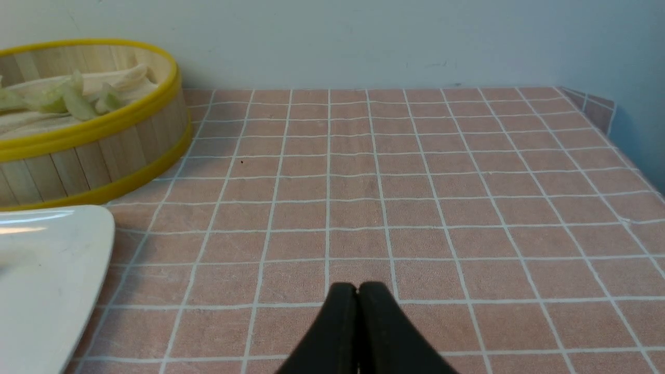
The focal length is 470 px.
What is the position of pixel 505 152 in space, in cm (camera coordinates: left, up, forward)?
(-16.7, 4.4, 48.5)

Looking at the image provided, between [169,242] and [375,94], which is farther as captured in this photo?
[375,94]

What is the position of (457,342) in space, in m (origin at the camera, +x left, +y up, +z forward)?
(-0.071, -0.091, 0.293)

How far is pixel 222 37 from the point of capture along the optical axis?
22.86 inches

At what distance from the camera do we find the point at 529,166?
1.514ft

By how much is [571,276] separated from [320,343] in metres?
0.304

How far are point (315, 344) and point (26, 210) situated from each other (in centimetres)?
37.3

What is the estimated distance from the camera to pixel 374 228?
382 millimetres

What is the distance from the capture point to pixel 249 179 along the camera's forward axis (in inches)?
17.49

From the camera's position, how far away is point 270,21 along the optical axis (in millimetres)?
570

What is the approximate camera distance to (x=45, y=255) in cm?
35.4

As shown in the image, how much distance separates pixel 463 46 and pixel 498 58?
4.9cm

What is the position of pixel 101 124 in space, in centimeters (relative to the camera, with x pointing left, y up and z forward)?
(19.8, 5.8, 38.9)

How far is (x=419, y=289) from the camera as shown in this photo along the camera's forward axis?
1.077 feet

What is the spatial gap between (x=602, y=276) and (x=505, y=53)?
35.2 centimetres

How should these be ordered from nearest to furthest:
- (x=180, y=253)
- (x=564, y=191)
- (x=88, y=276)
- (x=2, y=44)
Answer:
(x=88, y=276) < (x=180, y=253) < (x=564, y=191) < (x=2, y=44)

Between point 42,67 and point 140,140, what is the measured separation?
9.52 inches

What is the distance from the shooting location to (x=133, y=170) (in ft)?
1.392

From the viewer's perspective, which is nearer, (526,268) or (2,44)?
(526,268)

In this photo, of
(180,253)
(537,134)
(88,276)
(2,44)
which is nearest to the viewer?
(88,276)

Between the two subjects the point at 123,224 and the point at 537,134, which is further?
the point at 537,134

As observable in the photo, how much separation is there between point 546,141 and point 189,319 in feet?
1.309

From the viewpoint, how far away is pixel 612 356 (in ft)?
0.931
